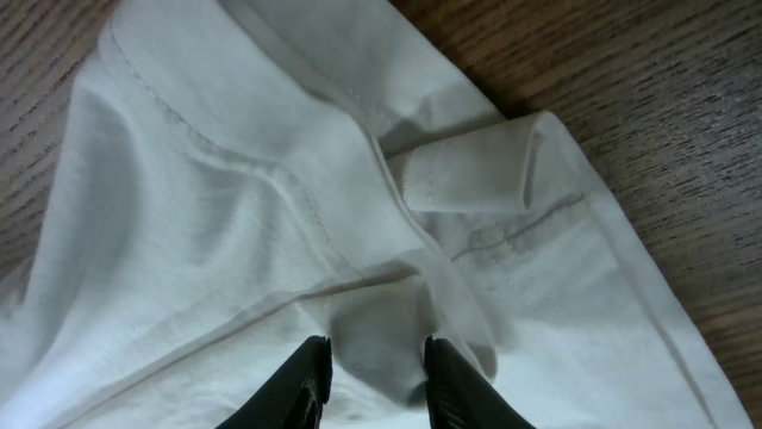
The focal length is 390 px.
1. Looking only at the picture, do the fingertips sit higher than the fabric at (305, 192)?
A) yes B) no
B
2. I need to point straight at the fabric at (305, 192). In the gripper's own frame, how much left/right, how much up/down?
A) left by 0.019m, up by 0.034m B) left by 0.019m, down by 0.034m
A
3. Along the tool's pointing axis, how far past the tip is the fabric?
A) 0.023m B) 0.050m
A
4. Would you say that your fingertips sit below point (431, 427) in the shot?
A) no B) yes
A
